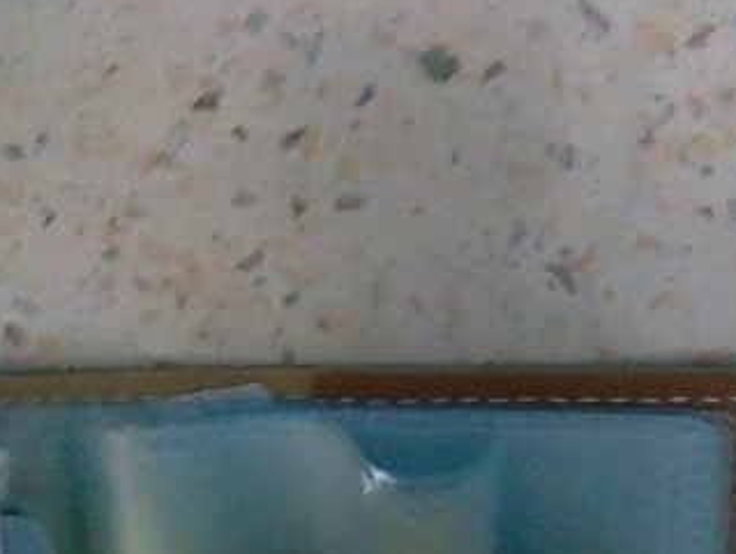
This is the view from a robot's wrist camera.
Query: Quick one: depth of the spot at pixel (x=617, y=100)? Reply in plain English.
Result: The estimated depth of the spot at pixel (x=617, y=100) from the camera is 8.8 cm.
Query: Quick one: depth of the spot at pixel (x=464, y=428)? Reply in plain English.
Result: The estimated depth of the spot at pixel (x=464, y=428) from the camera is 9.3 cm.
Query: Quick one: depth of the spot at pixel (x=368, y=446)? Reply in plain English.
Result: The estimated depth of the spot at pixel (x=368, y=446) from the camera is 9.2 cm.
